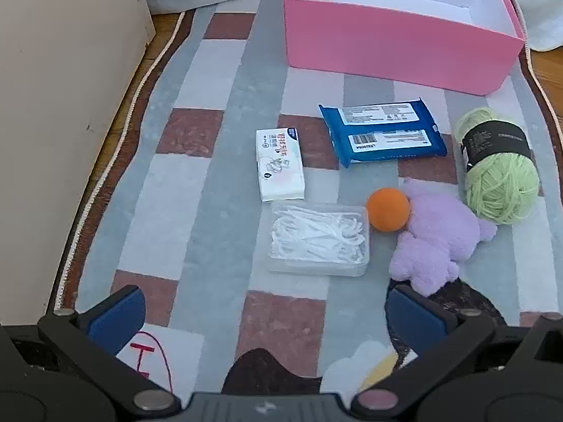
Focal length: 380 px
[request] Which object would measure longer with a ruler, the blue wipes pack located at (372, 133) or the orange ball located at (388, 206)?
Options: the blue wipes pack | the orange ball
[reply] the blue wipes pack
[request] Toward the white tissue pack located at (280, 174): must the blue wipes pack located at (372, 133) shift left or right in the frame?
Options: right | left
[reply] left
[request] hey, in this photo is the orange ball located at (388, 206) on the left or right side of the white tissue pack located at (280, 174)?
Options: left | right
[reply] right
